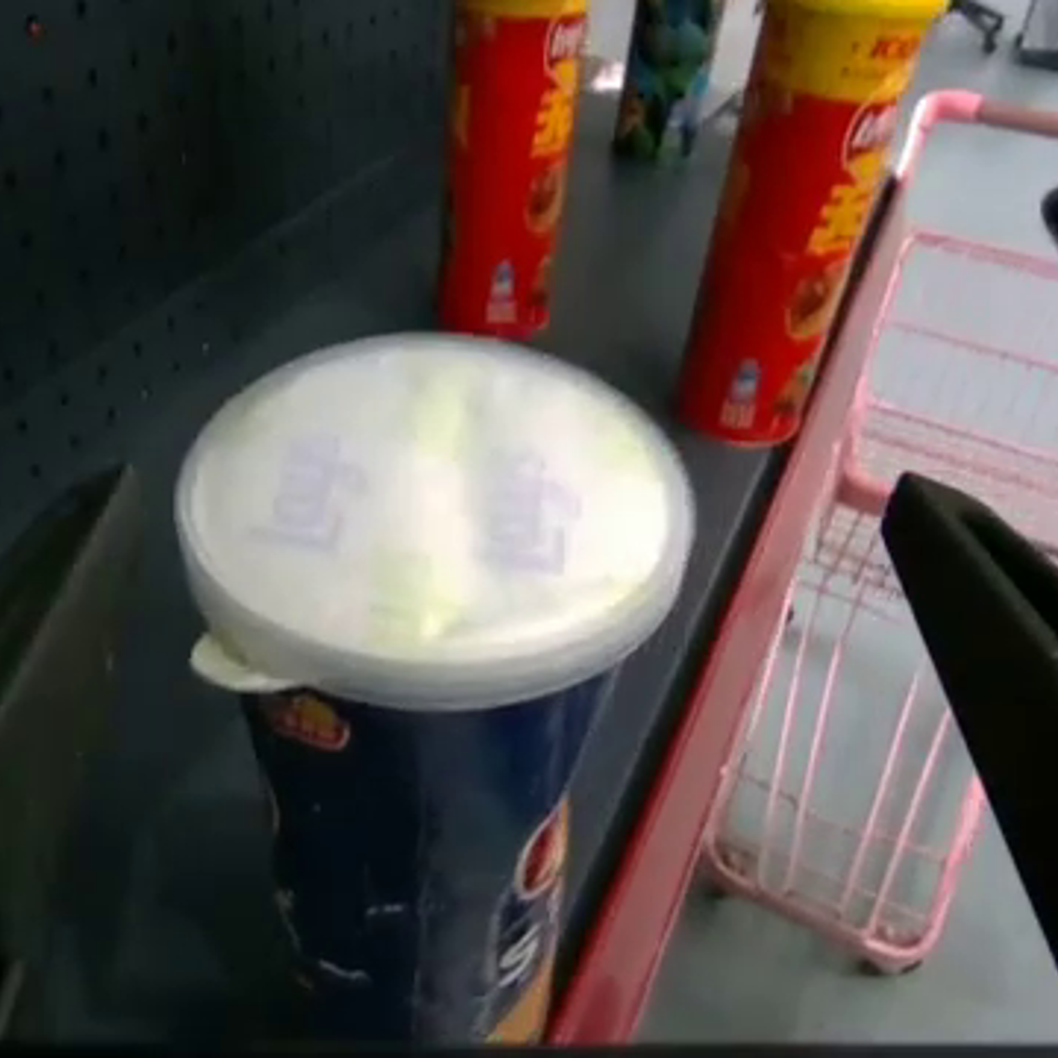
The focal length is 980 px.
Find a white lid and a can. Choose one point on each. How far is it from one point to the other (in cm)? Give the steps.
White lid: pixel (433, 489), depth ~ 12.5 cm
Can: pixel (747, 310), depth ~ 46.2 cm
Offset in the image plane ~ 17.8 cm
Depth offset = 46.2 - 12.5 = 33.7 cm
Distance = sqrt(offset in the image plane**2 + depth offset**2) = sqrt(17.8**2 + 33.7**2) = 38.1 cm
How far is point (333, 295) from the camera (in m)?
0.60
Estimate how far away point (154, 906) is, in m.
0.31
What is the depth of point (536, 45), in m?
0.46
